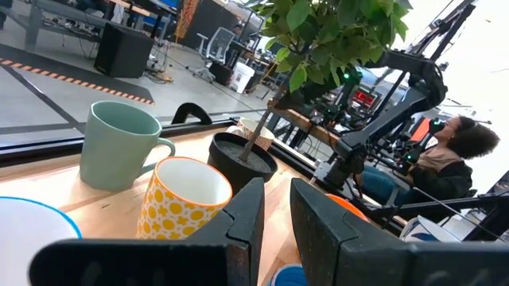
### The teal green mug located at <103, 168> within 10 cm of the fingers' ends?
Nope

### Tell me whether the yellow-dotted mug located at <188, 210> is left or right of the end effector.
Left

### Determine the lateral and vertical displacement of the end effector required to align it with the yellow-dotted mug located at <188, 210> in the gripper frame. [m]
0.074 m to the left, 0.084 m down

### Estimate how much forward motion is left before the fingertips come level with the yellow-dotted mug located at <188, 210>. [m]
About 0.107 m

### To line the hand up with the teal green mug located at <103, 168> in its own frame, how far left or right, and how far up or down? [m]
0.204 m to the left, 0.082 m down

